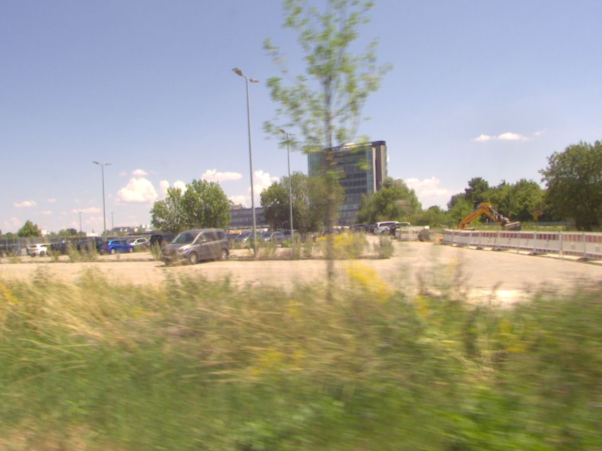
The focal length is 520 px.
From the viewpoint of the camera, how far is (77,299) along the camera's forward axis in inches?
284

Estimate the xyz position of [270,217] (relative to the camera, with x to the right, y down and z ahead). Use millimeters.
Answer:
(-3949, -947, 65409)

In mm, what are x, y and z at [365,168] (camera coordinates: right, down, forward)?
(758, -652, 6219)

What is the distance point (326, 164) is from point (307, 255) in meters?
22.8

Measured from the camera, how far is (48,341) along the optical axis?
570cm

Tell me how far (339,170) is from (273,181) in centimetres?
6206

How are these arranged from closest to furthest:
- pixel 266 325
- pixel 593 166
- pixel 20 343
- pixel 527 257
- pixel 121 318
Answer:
pixel 266 325 < pixel 20 343 < pixel 121 318 < pixel 527 257 < pixel 593 166

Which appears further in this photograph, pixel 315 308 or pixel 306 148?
pixel 306 148

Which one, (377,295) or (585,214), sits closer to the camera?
(377,295)

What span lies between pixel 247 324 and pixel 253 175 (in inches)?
1007

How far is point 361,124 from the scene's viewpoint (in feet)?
19.2

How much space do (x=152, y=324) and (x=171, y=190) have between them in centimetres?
7248

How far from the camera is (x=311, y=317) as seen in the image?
4787 mm

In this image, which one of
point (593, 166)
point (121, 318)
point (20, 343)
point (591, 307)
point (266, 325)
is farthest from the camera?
point (593, 166)

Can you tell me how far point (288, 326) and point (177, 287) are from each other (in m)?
3.87

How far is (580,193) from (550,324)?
42.1 metres

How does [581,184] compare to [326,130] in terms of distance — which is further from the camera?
[581,184]

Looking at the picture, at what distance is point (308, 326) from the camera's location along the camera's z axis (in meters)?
4.59

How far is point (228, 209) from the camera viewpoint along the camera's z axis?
7491 centimetres

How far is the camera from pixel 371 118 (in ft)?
19.1

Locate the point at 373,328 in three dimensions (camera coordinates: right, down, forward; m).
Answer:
(0.64, 0.88, 4.60)

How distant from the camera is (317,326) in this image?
463cm

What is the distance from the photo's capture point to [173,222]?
2934 inches
